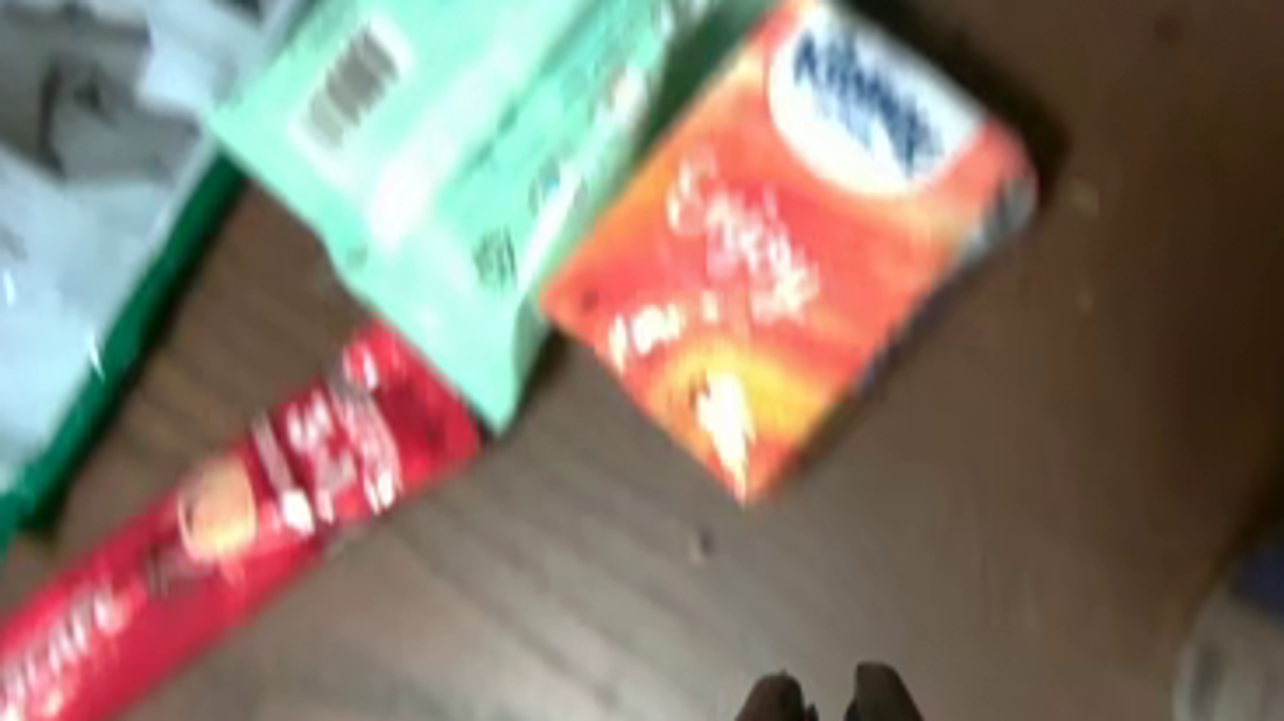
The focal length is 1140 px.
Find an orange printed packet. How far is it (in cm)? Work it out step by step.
Pixel: (837, 180)
Edges: (640, 400), (937, 74)
Apparent span = sqrt((937 - 640)^2 + (400 - 74)^2) = 441 px
True span ≈ 7.3 cm
Distance from the camera = focal length * true span / apparent span = 1140 * 7.3 / 441 = 18.9 cm
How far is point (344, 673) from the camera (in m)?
0.22
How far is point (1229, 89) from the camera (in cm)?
20.6
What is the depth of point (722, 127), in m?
0.19
